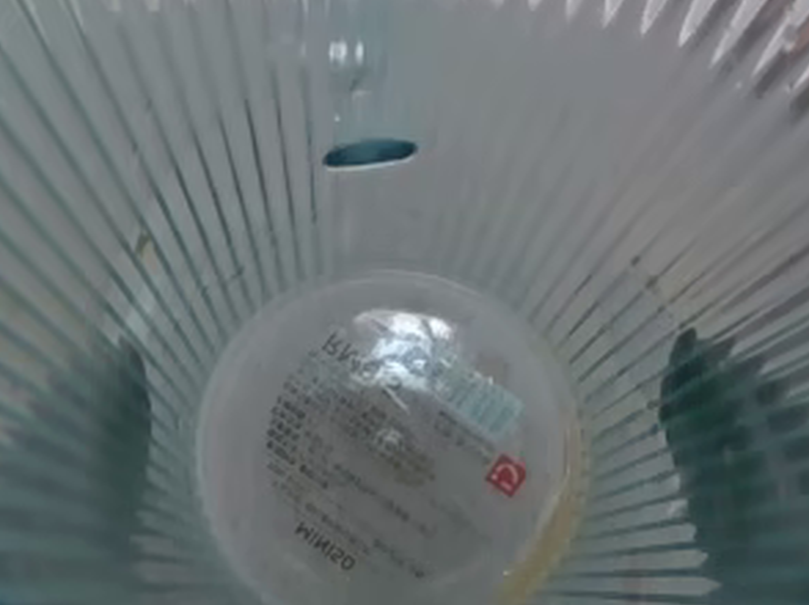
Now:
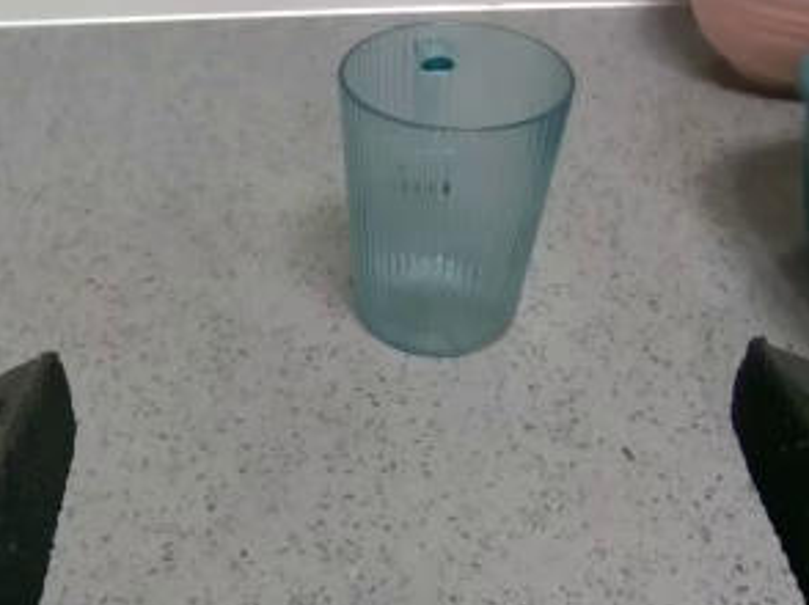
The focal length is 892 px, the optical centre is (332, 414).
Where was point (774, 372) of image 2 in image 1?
on the gripper
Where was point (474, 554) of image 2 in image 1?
out of view
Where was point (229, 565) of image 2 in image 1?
out of view
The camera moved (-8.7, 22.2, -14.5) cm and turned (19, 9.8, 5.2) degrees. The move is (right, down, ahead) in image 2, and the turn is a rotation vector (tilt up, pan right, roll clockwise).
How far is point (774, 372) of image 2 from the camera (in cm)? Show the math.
In image 1: it moves with the camera, so can't triangulate
Estimated depth ≈ 11.3 cm
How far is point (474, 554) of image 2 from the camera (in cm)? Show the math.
In image 1: out of view, so can't triangulate
Estimated depth ≈ 30.3 cm
